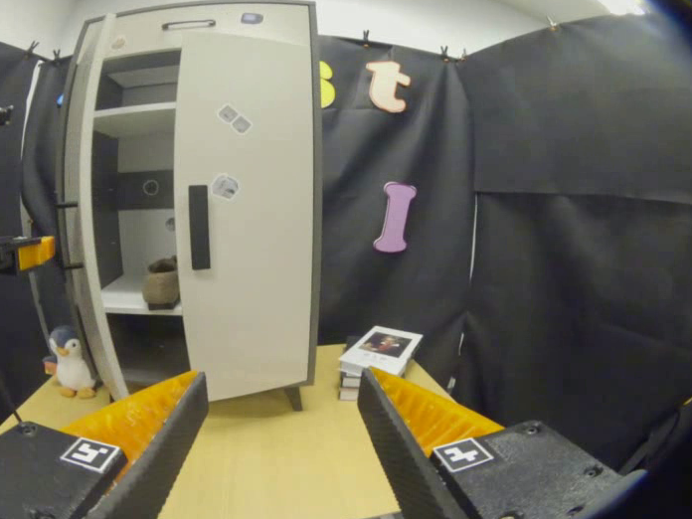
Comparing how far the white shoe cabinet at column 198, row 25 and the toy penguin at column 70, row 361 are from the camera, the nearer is the white shoe cabinet.
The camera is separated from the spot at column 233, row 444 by 55.0 cm.
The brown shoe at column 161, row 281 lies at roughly 52.9 cm from the camera.
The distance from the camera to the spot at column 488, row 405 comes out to 116.1 cm.
